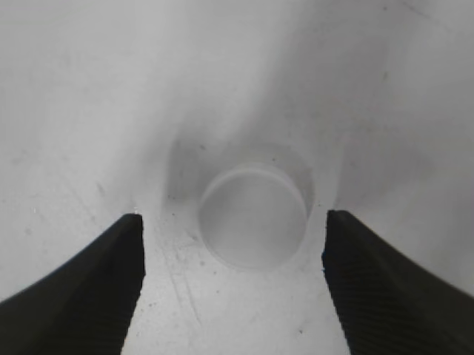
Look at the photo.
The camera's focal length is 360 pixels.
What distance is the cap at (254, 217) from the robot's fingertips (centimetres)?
1.7 centimeters in a straight line.

